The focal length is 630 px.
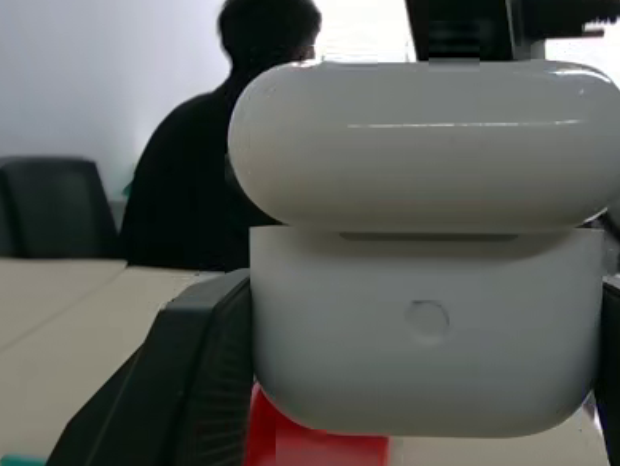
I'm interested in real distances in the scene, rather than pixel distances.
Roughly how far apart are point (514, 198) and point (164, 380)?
46 millimetres

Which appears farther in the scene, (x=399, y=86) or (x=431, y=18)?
(x=431, y=18)

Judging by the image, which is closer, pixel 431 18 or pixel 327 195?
pixel 327 195

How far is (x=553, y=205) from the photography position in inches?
3.00

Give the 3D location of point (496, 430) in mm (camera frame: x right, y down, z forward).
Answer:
(26, 28, 84)

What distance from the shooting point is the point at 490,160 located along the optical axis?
75 mm

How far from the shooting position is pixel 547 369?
0.08 m

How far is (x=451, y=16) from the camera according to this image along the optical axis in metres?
0.22

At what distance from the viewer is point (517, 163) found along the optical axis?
0.07m

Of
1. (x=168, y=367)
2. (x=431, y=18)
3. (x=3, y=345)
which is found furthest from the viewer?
(x=3, y=345)

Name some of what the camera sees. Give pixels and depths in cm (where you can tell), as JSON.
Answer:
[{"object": "person", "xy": [220, 125]}, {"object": "case", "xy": [426, 273], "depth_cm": 8.5}]

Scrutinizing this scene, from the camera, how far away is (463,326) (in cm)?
8.3

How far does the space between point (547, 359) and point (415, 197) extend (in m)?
0.03

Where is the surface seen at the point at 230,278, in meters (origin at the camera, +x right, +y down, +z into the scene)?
(-0.012, 0.007, 0.096)

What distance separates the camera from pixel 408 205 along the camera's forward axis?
0.08 m

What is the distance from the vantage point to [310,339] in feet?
0.29

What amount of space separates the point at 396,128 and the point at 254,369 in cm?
4.2

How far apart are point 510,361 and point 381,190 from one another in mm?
29
